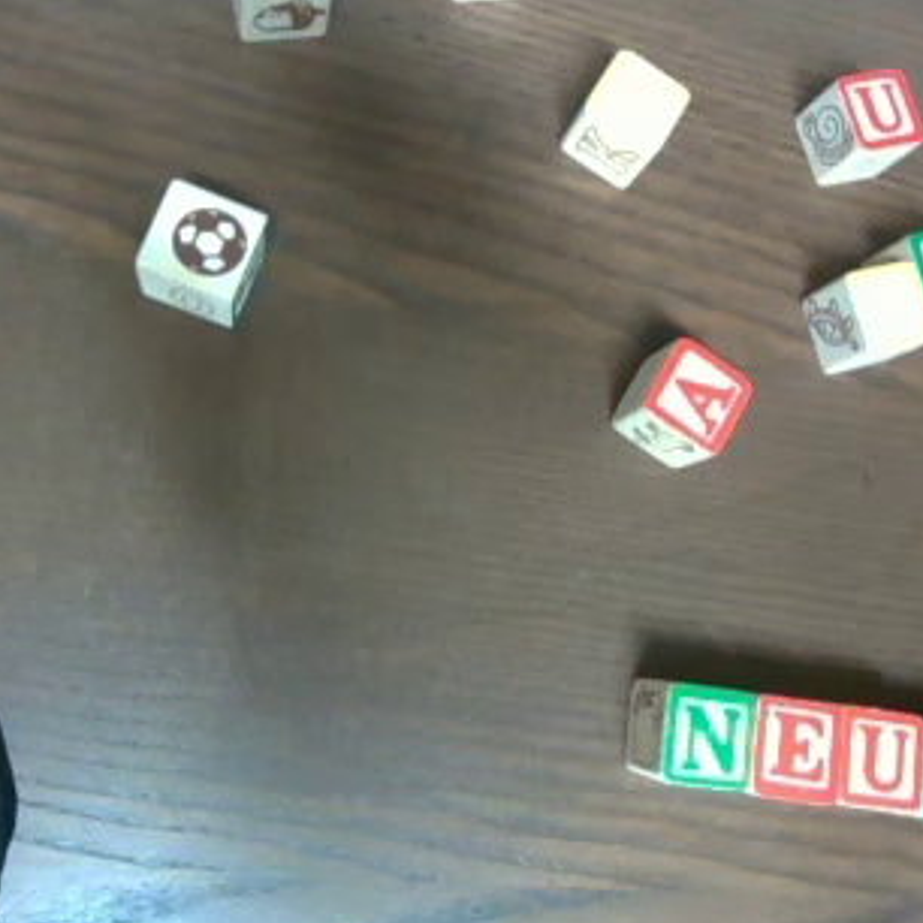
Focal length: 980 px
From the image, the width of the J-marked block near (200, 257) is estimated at 3.3 centimetres.
